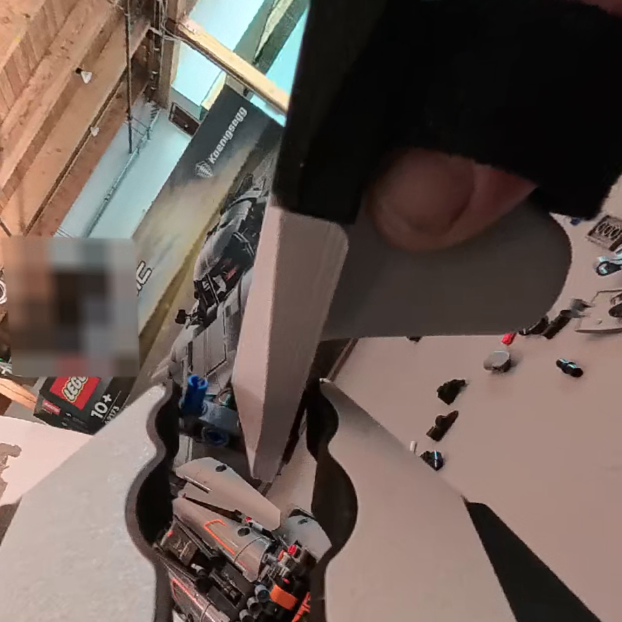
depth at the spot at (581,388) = 0.27 metres
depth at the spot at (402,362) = 0.48 metres
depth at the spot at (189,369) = 0.61 metres
